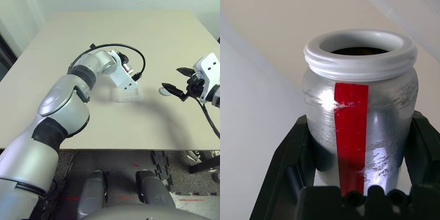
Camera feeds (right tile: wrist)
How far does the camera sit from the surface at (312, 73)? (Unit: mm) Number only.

79

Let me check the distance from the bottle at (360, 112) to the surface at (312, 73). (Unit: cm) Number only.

2.5

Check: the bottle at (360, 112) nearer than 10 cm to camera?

Yes.

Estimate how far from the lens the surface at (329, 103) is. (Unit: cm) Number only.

7.3

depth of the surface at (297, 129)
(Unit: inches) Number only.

3.8

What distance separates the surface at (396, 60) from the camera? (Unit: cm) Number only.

6.5

